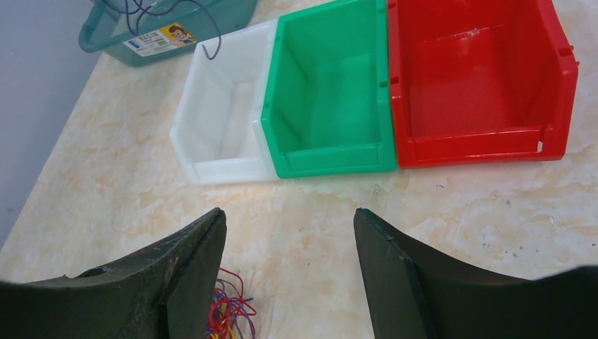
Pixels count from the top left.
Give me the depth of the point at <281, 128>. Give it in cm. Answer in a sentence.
The point at <281, 128> sits 31.2 centimetres from the camera.
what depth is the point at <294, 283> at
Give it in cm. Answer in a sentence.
The picture puts the point at <294, 283> at a depth of 30.0 centimetres.
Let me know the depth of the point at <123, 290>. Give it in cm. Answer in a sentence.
The point at <123, 290> sits 6.1 centimetres from the camera.
